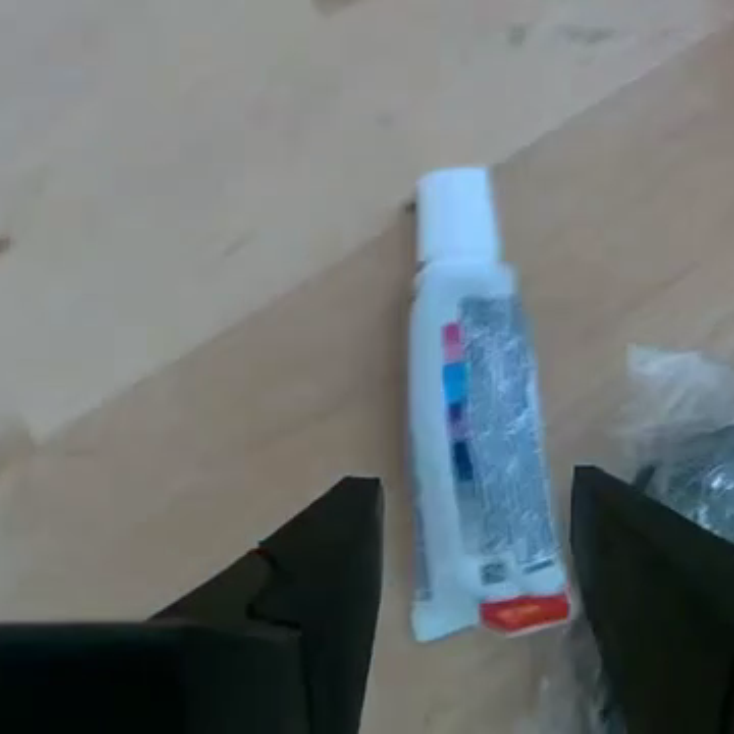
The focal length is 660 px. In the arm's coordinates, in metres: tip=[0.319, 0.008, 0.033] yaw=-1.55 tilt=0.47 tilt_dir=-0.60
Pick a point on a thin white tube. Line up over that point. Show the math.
Thin white tube: pixel (467, 388)
Going straight down, the gripper lands at: (423, 469)
Gap right in the picture ≈ 0.008 m
Gap up in the picture ≈ 0.017 m
Picture right, in the arm's axes = (cos(yaw), sin(yaw)) = (cos(-1.55), sin(-1.55)) = (0.021, -1.000)
Picture up, in the arm's axes = (-sin(yaw), cos(yaw)) = (1.000, 0.021)
Move = gap right × picture right + gap up × picture up = 0.008 × (0.021, -1.000) + 0.017 × (1.000, 0.021) = (0.017, -0.008) m
New position = tip + move = (0.319, 0.008) + (0.017, -0.008) = (0.336, 0.000) m
Length of the move = √(0.017² + (-0.008)²) = 0.019 m
Lined up to begin with (within 0.02 m)? 0.019 < 0.02, so yes
